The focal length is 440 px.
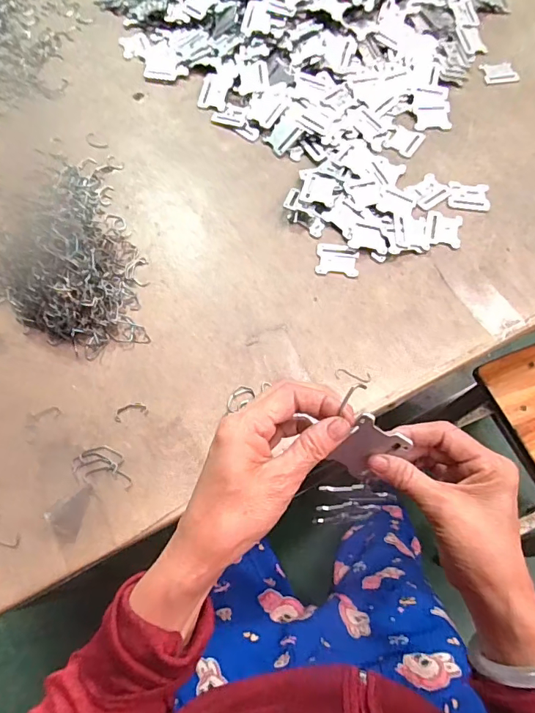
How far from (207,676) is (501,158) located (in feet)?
2.355

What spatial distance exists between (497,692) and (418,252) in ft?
1.434

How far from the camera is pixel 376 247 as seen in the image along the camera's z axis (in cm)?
54.2

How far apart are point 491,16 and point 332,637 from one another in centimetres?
93.8

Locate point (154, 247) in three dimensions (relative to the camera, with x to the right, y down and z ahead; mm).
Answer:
(-143, -138, 561)

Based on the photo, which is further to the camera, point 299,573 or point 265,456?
point 299,573

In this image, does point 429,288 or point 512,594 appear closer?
point 512,594

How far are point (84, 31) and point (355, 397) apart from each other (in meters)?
0.761

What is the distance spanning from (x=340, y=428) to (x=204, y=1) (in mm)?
766

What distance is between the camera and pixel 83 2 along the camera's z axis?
0.774 m

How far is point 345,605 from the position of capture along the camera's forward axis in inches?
21.76

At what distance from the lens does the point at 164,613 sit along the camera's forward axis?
0.812 feet

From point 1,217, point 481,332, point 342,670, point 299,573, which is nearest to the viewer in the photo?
point 342,670

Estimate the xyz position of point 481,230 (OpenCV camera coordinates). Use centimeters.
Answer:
(27.0, -16.0, 55.9)

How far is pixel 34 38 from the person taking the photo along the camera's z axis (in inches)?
28.85

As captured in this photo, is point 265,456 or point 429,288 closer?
point 265,456

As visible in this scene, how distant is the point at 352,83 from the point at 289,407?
0.578 metres

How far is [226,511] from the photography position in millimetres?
242

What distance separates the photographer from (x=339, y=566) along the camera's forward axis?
2.343ft

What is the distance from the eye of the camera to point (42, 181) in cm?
60.0

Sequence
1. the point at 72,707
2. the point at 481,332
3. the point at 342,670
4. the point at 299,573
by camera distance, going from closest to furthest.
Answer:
the point at 72,707
the point at 342,670
the point at 481,332
the point at 299,573

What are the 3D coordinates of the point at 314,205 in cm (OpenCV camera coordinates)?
(6.1, -19.4, 56.7)

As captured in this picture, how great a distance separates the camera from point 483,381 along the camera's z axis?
65.2 centimetres
